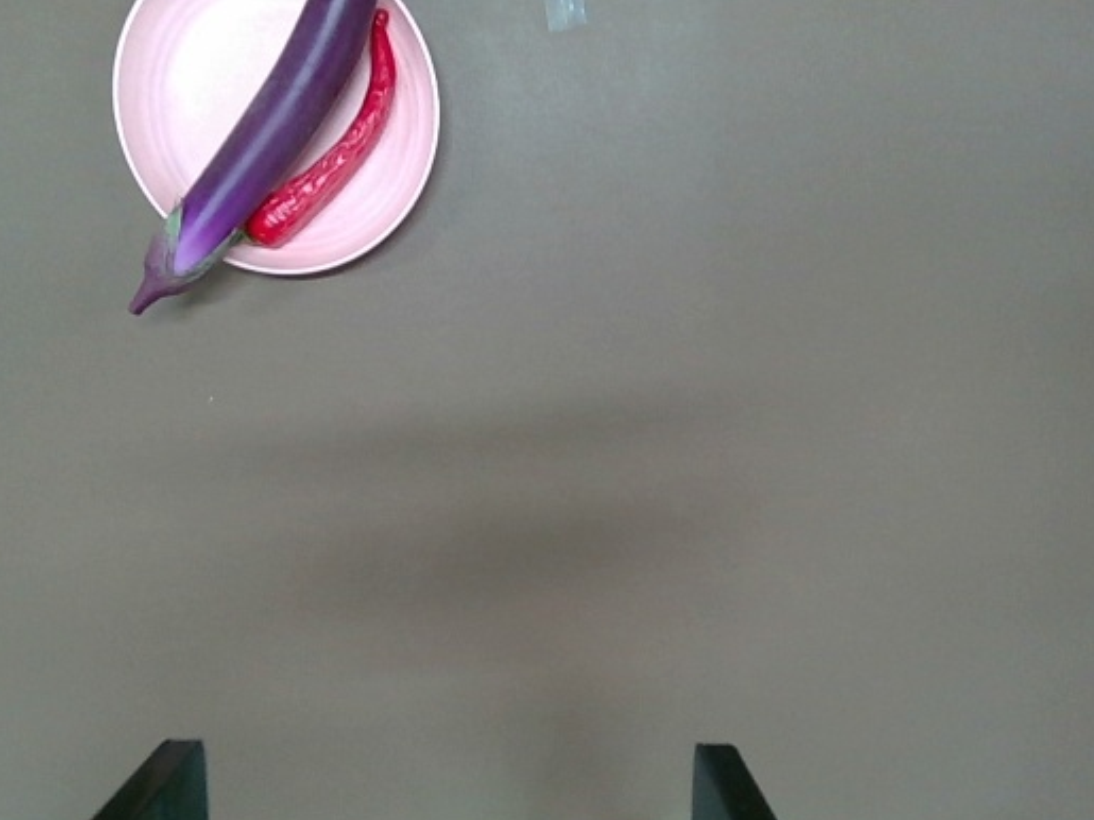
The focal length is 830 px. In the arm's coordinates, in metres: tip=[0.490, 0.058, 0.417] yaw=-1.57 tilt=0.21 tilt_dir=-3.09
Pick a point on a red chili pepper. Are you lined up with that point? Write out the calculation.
Red chili pepper: pixel (294, 205)
Where the gripper would land: (482, 359)
Gap right in the picture ≈ -0.115 m
Gap up in the picture ≈ 0.106 m
Picture right, in the arm's axes = (cos(yaw), sin(yaw)) = (cos(-1.57), sin(-1.57)) = (0.001, -1.000)
Picture up, in the arm's axes = (-sin(yaw), cos(yaw)) = (1.000, 0.001)
Move = gap right × picture right + gap up × picture up = -0.115 × (0.001, -1.000) + 0.106 × (1.000, 0.001) = (0.106, 0.115) m
New position = tip + move = (0.490, 0.058) + (0.106, 0.115) = (0.596, 0.173) m
Distance to move = √(0.106² + 0.115²) = 0.156 m
Lined up (within 0.02 m)? 0.156 ≥ 0.02, so no
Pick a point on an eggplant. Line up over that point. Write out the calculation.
Eggplant: pixel (294, 100)
Where the gripper would land: (482, 359)
Gap right in the picture ≈ -0.104 m
Gap up in the picture ≈ 0.164 m
Picture right, in the arm's axes = (cos(yaw), sin(yaw)) = (cos(-1.57), sin(-1.57)) = (0.001, -1.000)
Picture up, in the arm's axes = (-sin(yaw), cos(yaw)) = (1.000, 0.001)
Move = gap right × picture right + gap up × picture up = -0.104 × (0.001, -1.000) + 0.164 × (1.000, 0.001) = (0.164, 0.104) m
New position = tip + move = (0.490, 0.058) + (0.164, 0.104) = (0.654, 0.162) m
Distance to move = √(0.164² + 0.104²) = 0.194 m
Lined up already (within 0.02 m)? 0.194 ≥ 0.02, so no
